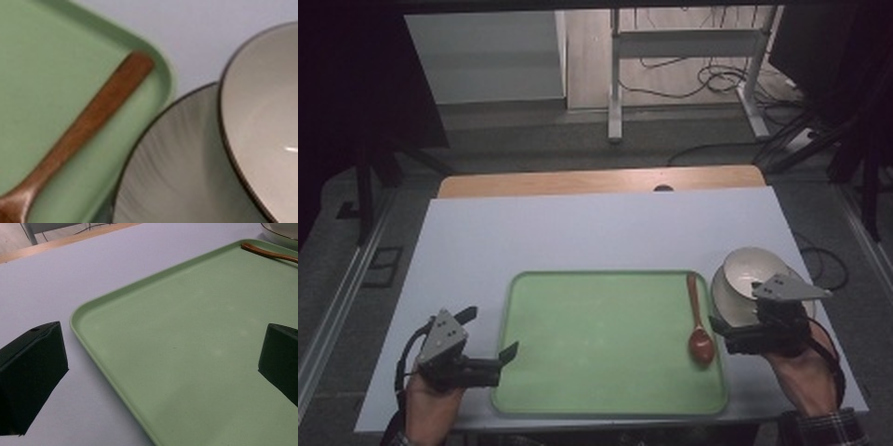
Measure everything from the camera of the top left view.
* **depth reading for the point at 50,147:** 8.2 inches
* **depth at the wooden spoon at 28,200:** 7.2 inches
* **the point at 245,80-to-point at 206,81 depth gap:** 2.9 inches
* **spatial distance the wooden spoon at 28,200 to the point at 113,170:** 1.7 inches
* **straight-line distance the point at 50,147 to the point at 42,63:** 2.1 inches
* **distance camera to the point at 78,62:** 9.5 inches
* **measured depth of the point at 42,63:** 9.3 inches
